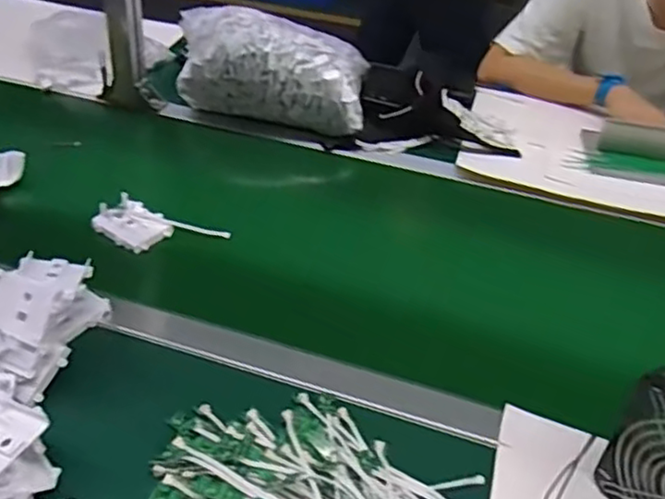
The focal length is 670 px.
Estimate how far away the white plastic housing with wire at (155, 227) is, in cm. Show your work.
Opposite edges: (120, 196), (230, 238)
Physical size ≈ 14.8 cm
Size in pixels = √((230 - 120)² + (238 - 196)²) = 118 px
Distance = focal length · physical size / size in pixels = 670 · 14.8 / 118 = 84.0 cm
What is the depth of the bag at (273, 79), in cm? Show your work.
Opposite edges: (180, 26), (369, 64)
Physical size ≈ 31.3 cm
Size in pixels = √((369 - 180)² + (64 - 26)²) = 193 px
Distance = focal length · physical size / size in pixels = 670 · 31.3 / 193 = 108.7 cm
